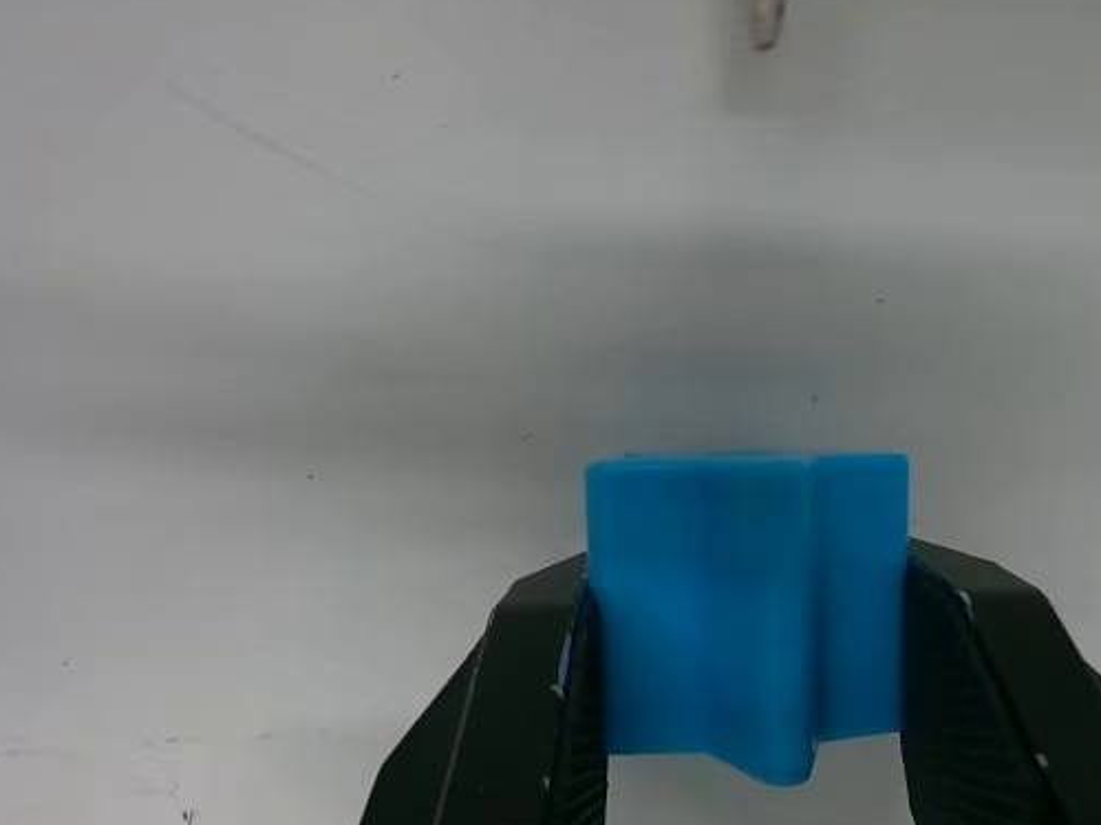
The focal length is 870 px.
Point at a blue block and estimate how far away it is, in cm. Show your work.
Pixel: (749, 625)
Edges: (746, 455), (750, 774)
Size in pixels = √((750 - 746)² + (774 - 455)²) = 319 px
Real size ≈ 2.9 cm
Distance = focal length · real size / size in pixels = 870 · 2.9 / 319 = 7.9 cm
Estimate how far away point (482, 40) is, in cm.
9.4
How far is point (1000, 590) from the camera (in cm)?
7.6
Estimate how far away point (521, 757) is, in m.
0.063
